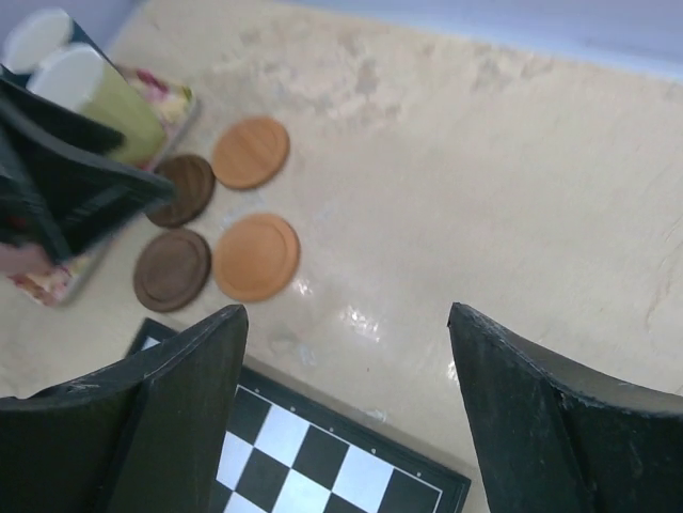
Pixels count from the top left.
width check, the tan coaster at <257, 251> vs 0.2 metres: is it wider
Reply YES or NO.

NO

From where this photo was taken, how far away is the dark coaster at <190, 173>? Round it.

0.46 metres

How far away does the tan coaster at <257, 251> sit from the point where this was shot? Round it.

0.41 metres

